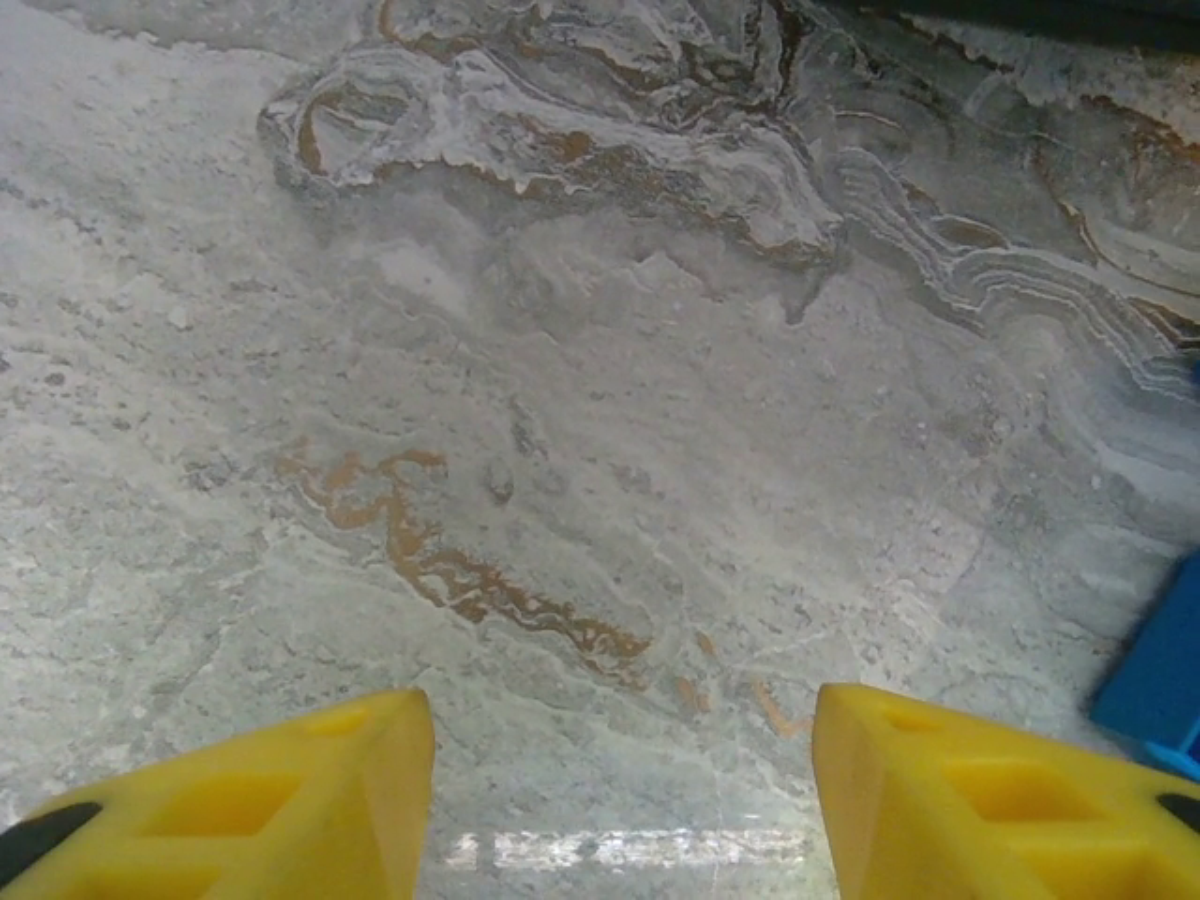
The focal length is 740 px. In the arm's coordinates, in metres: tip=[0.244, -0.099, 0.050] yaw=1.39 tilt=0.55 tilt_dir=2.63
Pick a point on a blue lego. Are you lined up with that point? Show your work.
Blue lego: at (1148, 704)
Where the gripper would land: (578, 663)
Error right in the image ≈ 0.106 m
Error up in the image ≈ -0.010 m
Image right, in the arm's axes = (cos(yaw), sin(yaw)) = (cos(1.39), sin(1.39)) = (0.180, 0.984)
Image up, in the arm's axes = (-sin(yaw), cos(yaw)) = (-0.984, 0.180)
Move = error right * image right + error up * image up = 0.106 * (0.180, 0.984) + (-0.010) * (-0.984, 0.180) = (0.029, 0.103) m
New position = tip + move = (0.244, -0.099) + (0.029, 0.103) = (0.273, 0.004) m
Length of the move = sqrt(0.029^2 + 0.103^2) = 0.107 m
Lined up (within 0.02 m)? 0.107 >= 0.02, so no
